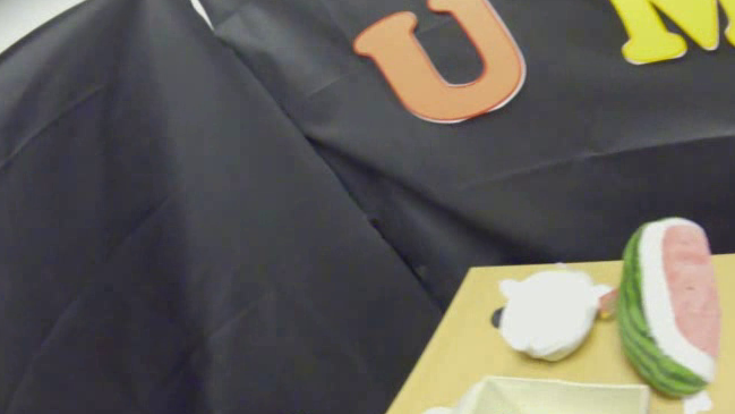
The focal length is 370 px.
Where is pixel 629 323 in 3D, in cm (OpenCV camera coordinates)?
(32.9, 15.8, 35.1)

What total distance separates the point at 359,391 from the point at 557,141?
0.910 meters

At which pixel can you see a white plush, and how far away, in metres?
[547, 311], 0.463 metres

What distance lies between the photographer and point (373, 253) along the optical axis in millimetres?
992

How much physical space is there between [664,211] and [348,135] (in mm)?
740

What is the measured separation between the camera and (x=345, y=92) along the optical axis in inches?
32.83

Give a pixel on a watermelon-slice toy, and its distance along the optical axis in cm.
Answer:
(675,306), 30.3 cm

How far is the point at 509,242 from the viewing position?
81.8 centimetres

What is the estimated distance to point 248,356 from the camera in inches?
31.97

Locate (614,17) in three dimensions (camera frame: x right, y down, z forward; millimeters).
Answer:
(385, -395, 423)

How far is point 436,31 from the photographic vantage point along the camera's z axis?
2.090 feet

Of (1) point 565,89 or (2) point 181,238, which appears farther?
(2) point 181,238

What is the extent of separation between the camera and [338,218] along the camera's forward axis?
3.144ft

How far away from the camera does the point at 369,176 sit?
0.943 metres

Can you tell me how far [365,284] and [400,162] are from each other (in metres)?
0.387

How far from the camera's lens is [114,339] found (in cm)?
65.7

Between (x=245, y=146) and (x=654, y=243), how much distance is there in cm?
87.0

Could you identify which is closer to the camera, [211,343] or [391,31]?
[391,31]

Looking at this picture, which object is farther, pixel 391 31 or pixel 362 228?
pixel 362 228
